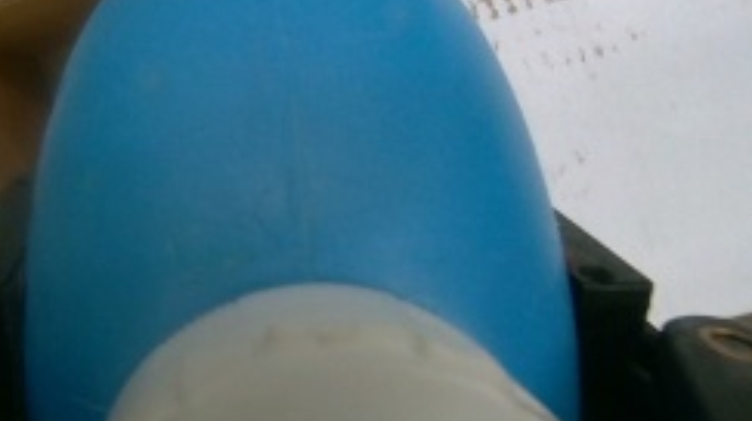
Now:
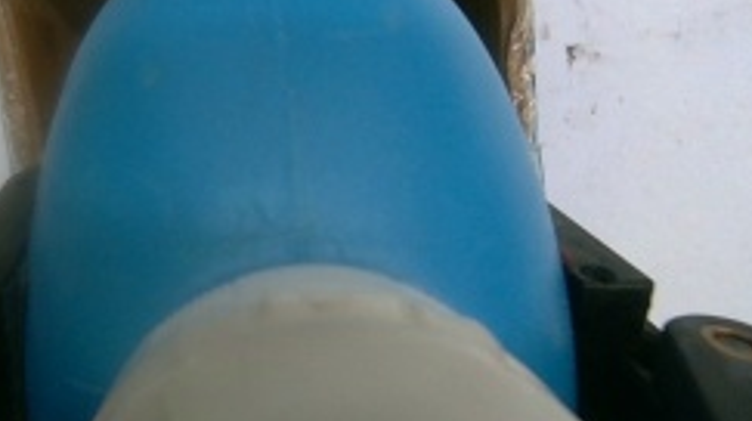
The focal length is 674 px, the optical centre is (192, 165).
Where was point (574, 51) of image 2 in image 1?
hidden
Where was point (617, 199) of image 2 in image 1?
hidden
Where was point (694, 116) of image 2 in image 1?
hidden
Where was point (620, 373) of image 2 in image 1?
on the gripper
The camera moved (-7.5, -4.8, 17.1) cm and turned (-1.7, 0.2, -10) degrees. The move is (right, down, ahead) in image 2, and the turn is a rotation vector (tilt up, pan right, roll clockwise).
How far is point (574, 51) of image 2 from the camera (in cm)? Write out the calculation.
In image 1: hidden, so can't triangulate
Estimated depth ≈ 27.3 cm
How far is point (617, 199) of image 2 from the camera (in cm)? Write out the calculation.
In image 1: hidden, so can't triangulate
Estimated depth ≈ 27.3 cm
